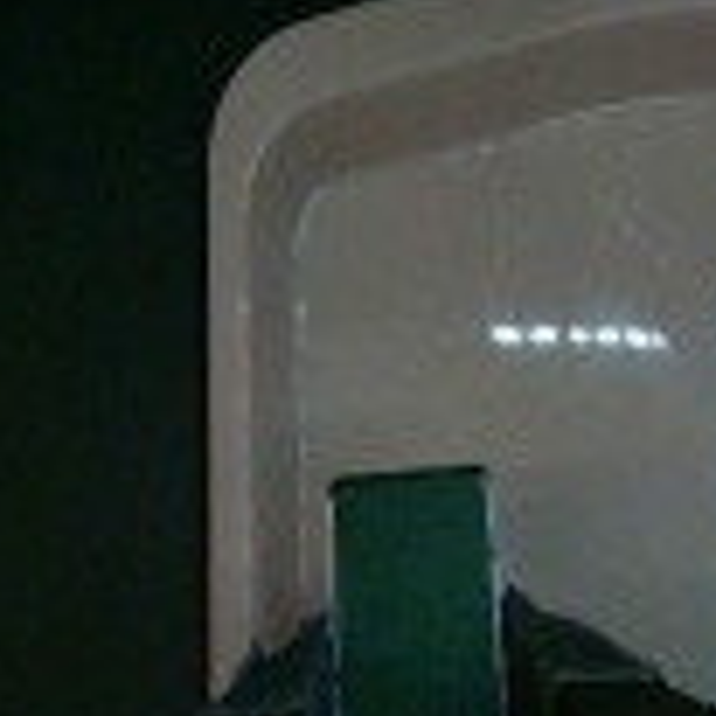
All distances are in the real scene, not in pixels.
dist the spot at pixel (93, 337) to the spot at pixel (378, 371)? Use a full sentence.
Going straight from the spot at pixel (93, 337) to the spot at pixel (378, 371) covers 0.050 meters.
If you stretched a string from the spot at pixel (629, 510) straight to the spot at pixel (184, 128), how long would it be? Use a full sentence.
As the crow flies, the spot at pixel (629, 510) to the spot at pixel (184, 128) is 0.093 meters.
Can you tell if the spot at pixel (184, 128) is closer to the camera than the spot at pixel (629, 510)? Answer yes or no.
no
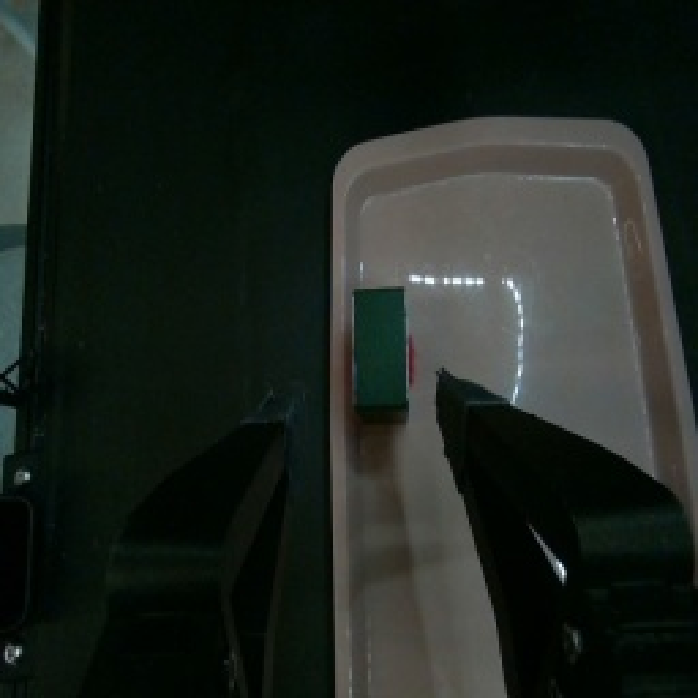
dist the salmon-pink plate at (563, 355) to the spot at pixel (162, 309)? Use a full sentence.
Going straight from the salmon-pink plate at (563, 355) to the spot at pixel (162, 309) covers 0.193 meters.
If you stretched a string from the spot at pixel (44, 598) straight to the spot at pixel (134, 50), how long would it be? Use a full sentence.
As the crow flies, the spot at pixel (44, 598) to the spot at pixel (134, 50) is 0.230 meters.
Can you tell if the spot at pixel (257, 268) is closer to the camera than the spot at pixel (134, 50)? Answer yes or no.
yes
